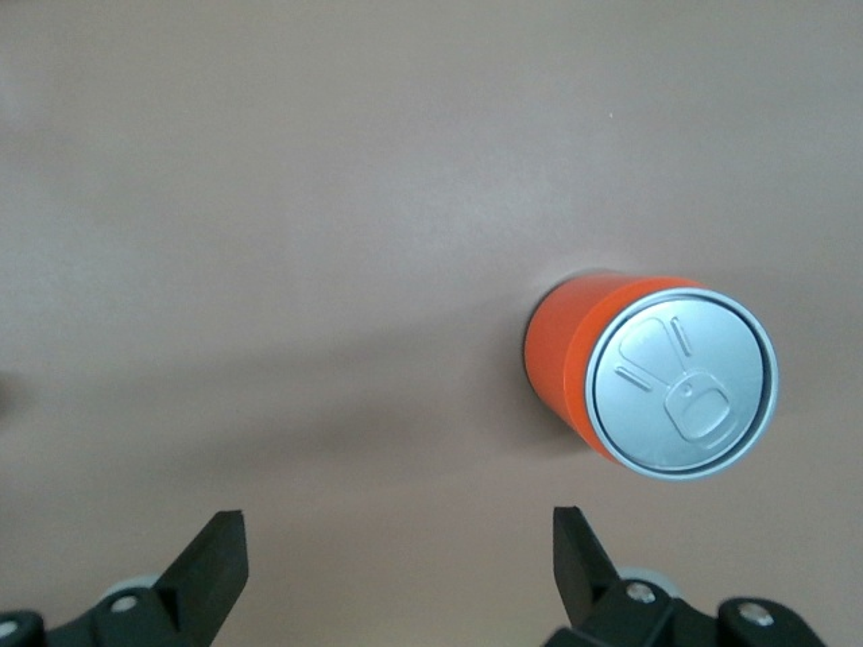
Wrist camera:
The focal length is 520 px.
jaw tips to the can forward along the gripper's pointing direction	10.6in.
the can lateral offset from jaws	Right by 7.8in.
